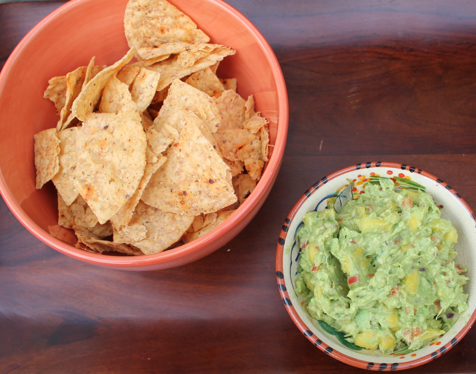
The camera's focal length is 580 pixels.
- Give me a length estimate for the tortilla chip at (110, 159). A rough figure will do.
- 7 centimetres.
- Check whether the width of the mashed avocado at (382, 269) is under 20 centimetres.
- Yes
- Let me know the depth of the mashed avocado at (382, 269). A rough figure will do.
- About 33 centimetres.
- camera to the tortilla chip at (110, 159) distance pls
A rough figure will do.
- Estimated at 35 centimetres.
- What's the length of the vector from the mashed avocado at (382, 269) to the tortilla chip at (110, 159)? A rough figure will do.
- approx 17 centimetres
